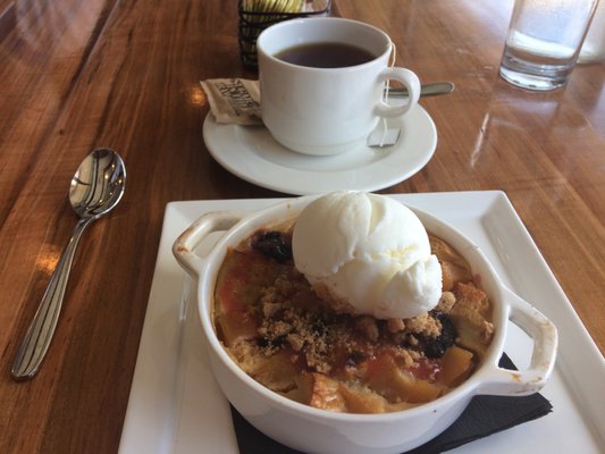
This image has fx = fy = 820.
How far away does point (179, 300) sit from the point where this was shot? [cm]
The camera is separated from point (179, 300) by 39.3 centimeters.
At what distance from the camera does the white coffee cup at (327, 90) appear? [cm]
From the viewpoint of this photo, the white coffee cup at (327, 90) is 45.0 centimeters away.
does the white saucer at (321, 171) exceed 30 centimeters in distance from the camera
Yes
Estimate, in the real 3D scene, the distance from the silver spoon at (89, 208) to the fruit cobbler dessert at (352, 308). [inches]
Taking depth into account, the silver spoon at (89, 208) and the fruit cobbler dessert at (352, 308) are 6.7 inches apart.
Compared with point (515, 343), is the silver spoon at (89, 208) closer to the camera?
No
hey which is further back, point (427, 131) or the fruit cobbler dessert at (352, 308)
Ranking point (427, 131) and the fruit cobbler dessert at (352, 308) by depth, the farther comes out as point (427, 131).
